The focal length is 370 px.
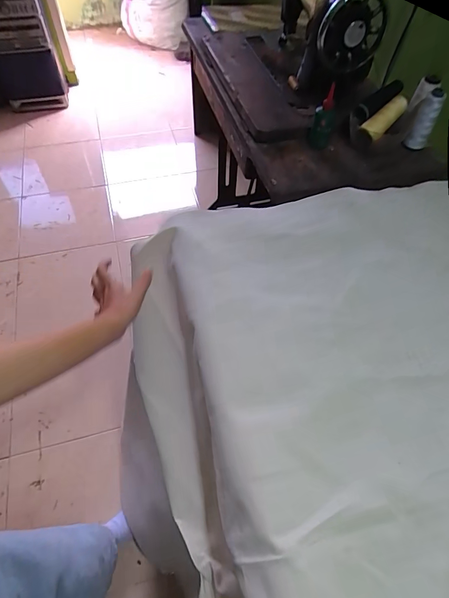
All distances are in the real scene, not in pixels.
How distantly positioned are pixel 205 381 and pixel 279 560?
203mm

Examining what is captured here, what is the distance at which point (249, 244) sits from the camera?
1.852 ft

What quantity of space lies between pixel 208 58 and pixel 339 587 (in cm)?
102.2

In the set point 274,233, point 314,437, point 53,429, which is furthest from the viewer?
point 53,429

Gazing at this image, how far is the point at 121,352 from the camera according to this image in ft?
3.762

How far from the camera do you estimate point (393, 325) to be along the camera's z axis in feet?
1.722

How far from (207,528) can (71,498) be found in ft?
2.235

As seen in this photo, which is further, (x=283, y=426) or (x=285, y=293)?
(x=285, y=293)

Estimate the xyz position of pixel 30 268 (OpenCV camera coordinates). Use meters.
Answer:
(-0.778, -0.124, 1.466)

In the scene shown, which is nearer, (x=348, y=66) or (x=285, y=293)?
(x=285, y=293)

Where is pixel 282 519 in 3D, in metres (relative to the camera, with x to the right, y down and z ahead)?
(0.058, 0.220, 0.365)

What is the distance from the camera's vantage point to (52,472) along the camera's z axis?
1.047 metres

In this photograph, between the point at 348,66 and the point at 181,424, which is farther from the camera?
the point at 348,66

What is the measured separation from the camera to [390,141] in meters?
0.721

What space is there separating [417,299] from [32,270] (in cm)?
140.6

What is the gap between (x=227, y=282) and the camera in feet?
1.724

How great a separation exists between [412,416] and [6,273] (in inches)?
59.41

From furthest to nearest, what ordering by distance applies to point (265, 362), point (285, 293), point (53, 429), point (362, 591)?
point (53, 429) > point (285, 293) > point (265, 362) > point (362, 591)

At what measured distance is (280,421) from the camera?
424 mm

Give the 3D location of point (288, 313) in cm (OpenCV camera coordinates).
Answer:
(8.9, 2.0, 50.9)

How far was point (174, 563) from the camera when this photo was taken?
3.093 feet

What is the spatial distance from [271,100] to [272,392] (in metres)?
0.683

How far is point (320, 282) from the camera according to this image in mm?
551
